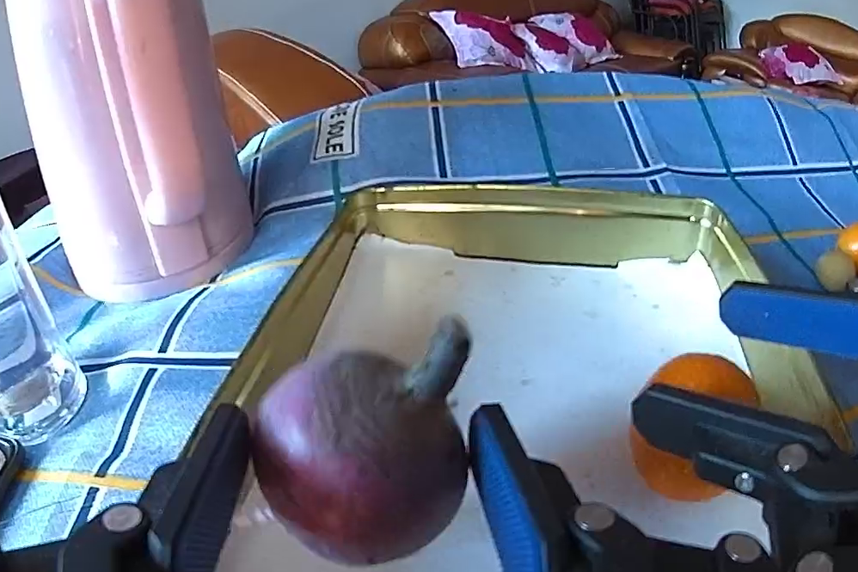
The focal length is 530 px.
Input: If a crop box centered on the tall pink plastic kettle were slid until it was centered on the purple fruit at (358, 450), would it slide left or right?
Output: right
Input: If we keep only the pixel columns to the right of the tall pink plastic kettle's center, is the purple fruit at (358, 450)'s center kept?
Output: yes
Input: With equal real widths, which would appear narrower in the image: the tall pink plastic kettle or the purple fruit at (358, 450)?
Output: the tall pink plastic kettle
